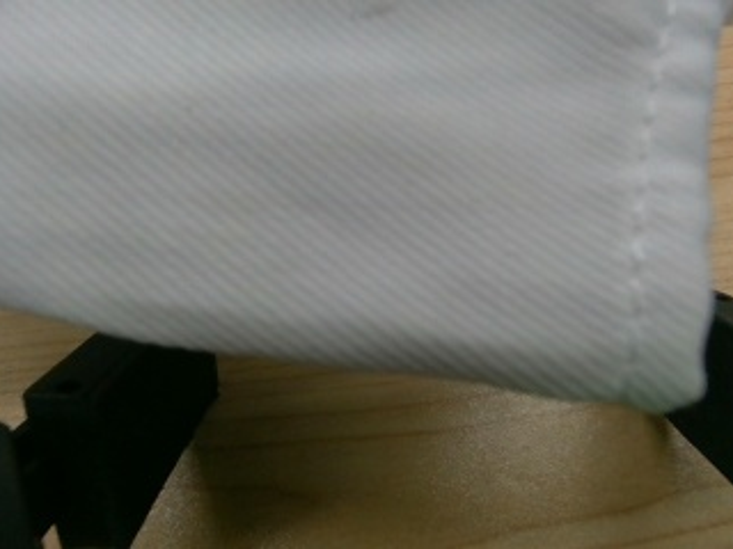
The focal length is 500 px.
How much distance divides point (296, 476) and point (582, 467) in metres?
0.055

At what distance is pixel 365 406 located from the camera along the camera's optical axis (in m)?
0.100

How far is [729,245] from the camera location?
11.4 cm

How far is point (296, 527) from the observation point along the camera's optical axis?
9.0cm

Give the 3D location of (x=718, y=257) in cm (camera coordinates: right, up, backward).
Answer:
(8.2, 0.4, -11.3)

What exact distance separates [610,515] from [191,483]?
78mm

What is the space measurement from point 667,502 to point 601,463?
13 mm

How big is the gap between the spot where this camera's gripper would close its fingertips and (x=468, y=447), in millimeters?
32

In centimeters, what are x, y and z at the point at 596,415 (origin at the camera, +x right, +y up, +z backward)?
(4.6, -2.8, -9.8)

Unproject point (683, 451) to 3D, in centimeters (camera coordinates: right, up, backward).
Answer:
(6.2, -3.5, -9.5)

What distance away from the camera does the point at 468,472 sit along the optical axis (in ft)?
0.308

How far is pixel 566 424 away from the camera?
9.7cm

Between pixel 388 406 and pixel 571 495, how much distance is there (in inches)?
1.49

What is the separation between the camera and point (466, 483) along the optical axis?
93 mm

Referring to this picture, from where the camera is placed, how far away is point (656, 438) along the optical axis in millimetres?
96

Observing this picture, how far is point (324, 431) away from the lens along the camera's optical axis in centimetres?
9.8

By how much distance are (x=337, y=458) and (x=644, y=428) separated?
0.199ft

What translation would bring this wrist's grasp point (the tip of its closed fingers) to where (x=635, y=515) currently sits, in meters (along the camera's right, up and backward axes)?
(0.038, -0.037, 0.023)

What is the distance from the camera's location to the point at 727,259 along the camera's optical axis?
113mm

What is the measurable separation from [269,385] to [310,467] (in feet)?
0.060
